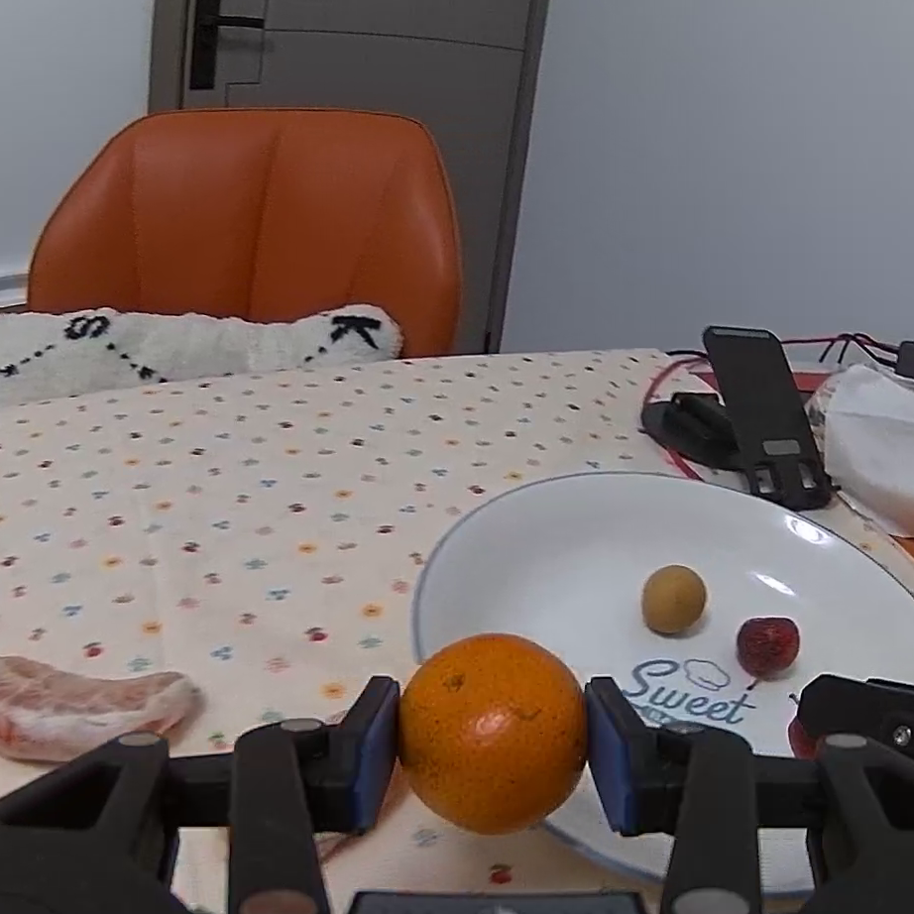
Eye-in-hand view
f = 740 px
The camera sees the worktop at a depth of 323 mm.
The bright orange measures 36 mm across.
The scene depth at the bright orange is 132 mm.
From the look of it, the plate is 294 mm from the camera.
